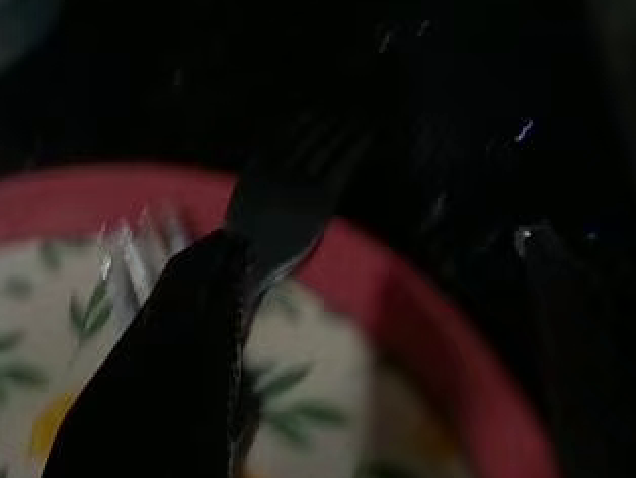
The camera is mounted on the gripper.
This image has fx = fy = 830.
the fork near x=284, y=195 depth from viewpoint (cm) = 18.5
depth at pixel x=430, y=229 (cm) = 20.5
viewer distance to pixel x=225, y=359 (cm) = 8.8
Euclidean distance the fork near x=284, y=195 to pixel x=248, y=353 (cm) = 3.5
Distance (pixel x=442, y=333, pixel x=225, y=359) (cm) = 7.8
